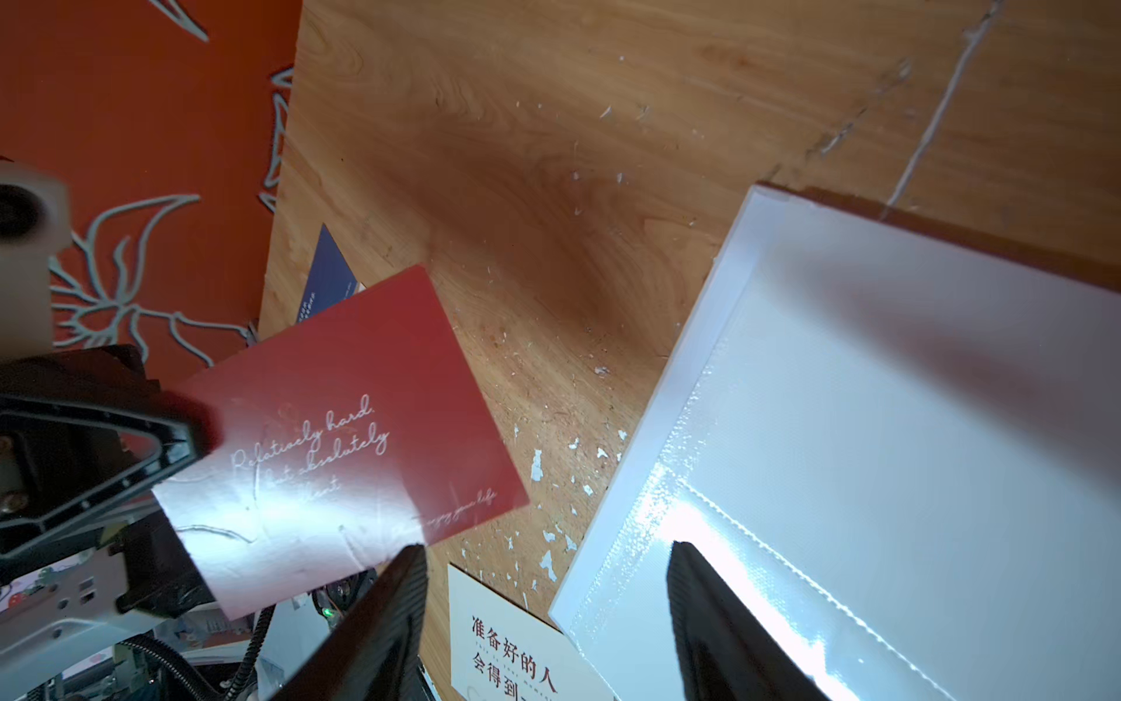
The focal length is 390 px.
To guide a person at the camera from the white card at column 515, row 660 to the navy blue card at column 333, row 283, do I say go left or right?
Left.
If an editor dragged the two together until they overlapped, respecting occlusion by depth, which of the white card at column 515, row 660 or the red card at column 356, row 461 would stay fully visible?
The red card.
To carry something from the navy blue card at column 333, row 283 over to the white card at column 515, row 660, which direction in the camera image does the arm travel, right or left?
Right.
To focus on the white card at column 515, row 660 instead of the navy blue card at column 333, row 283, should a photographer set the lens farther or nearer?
Nearer.
